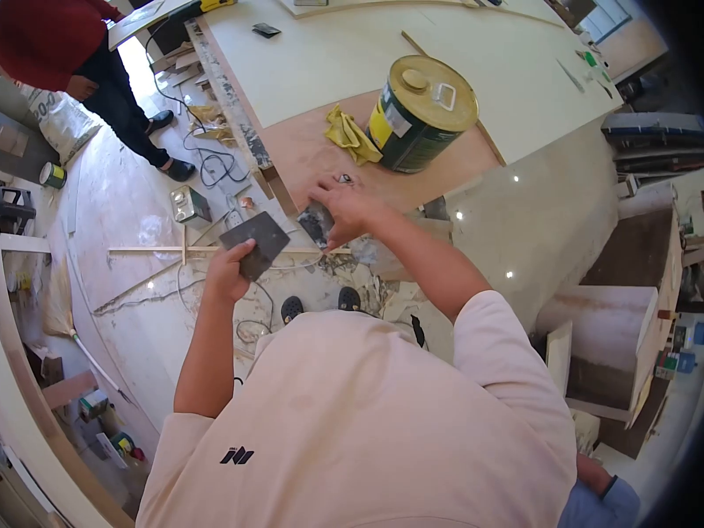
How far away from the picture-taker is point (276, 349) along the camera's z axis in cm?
33.5

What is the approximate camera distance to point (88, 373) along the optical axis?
3.492 feet

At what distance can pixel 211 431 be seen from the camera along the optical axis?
212mm

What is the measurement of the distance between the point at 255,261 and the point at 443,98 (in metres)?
0.426

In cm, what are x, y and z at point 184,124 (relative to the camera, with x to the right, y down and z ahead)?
(-97.1, -85.0, 123.3)

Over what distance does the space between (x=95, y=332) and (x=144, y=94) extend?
1708 millimetres

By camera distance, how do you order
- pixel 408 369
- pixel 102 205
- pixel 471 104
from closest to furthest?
pixel 408 369, pixel 471 104, pixel 102 205

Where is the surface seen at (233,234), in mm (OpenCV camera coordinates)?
(-210, -53, 449)

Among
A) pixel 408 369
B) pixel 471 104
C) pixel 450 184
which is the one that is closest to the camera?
pixel 408 369

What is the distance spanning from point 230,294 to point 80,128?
2068 mm

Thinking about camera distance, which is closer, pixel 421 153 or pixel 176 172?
pixel 421 153

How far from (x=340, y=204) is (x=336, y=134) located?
19.9 centimetres

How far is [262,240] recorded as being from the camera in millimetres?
457

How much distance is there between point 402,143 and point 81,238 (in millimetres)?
1906

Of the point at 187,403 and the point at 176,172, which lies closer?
the point at 187,403

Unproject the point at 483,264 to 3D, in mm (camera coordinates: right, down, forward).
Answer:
(745, 4, 1398)

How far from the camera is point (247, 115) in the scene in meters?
0.523

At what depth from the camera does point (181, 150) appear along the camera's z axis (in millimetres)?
1204

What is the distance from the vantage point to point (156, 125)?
1.146 m

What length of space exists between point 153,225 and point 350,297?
3.642 feet

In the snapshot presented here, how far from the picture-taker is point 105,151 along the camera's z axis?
43.89 inches

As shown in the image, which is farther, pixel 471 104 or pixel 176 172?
pixel 176 172

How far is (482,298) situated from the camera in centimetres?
31.3
